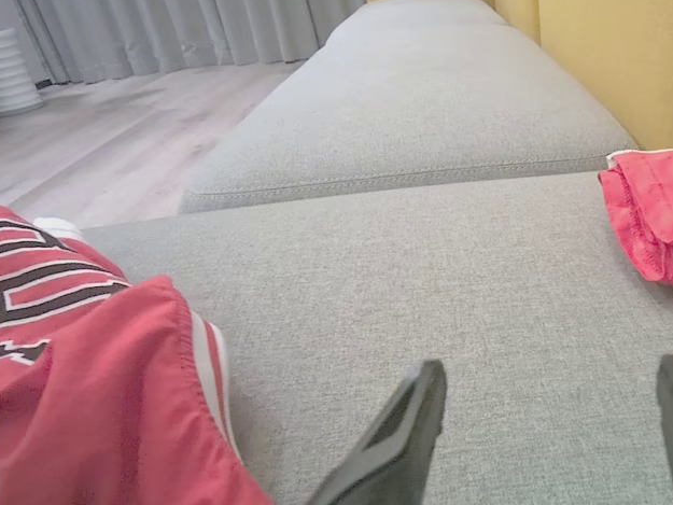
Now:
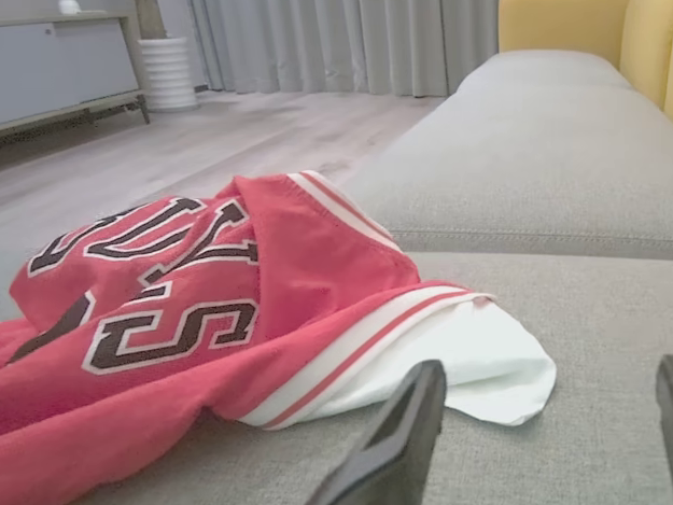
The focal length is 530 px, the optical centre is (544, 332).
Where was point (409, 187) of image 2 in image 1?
[276, 144]
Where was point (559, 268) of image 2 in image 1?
[426, 194]
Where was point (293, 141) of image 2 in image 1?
[158, 126]
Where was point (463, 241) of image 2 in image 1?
[340, 190]
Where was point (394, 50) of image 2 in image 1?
[254, 13]
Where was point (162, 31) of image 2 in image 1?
out of view
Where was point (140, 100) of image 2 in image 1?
out of view
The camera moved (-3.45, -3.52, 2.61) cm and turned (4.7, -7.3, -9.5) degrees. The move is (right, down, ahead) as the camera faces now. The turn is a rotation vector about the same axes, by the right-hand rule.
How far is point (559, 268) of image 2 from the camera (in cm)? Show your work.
Same point in image 1: (426, 194)
Lens distortion: small
With the camera's turn undone = (426, 194) rotated by (-4.7, 7.3, 9.5) degrees = (516, 230)
Shift in x = 516 − 559 = -43 px
Pixels from centre = 516 − 544 = -28 px
Depth = (focal length × move right − pixels from centre × move ahead) ÷ shift = (530 × (-3.45) − (-28) × 2.61) ÷ (-43) = (-1828.5 − (-73.08)) ÷ (-43) = -1755.42 ÷ (-43) = 40.8 cm
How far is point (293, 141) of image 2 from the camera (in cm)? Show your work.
Same point in image 1: (158, 126)
Lens distortion: too large to triangulate
Depth ≈ 232.5 cm
